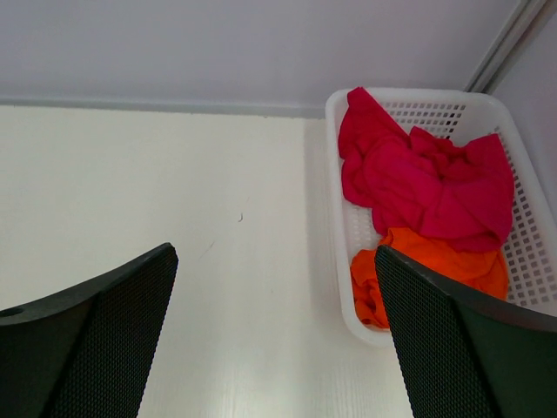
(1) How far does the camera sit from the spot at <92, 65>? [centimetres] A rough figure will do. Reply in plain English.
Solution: The range from the camera to the spot at <92, 65> is 56 centimetres.
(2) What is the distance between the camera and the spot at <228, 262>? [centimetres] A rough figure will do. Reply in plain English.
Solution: The spot at <228, 262> is at a depth of 48 centimetres.
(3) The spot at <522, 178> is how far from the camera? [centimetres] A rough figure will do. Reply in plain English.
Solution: Relative to the camera, the spot at <522, 178> sits at a depth of 44 centimetres.
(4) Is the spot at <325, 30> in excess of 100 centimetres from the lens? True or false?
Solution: false
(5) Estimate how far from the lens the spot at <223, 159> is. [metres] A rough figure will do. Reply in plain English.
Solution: The camera is separated from the spot at <223, 159> by 0.56 metres.
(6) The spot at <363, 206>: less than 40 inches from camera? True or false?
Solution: true
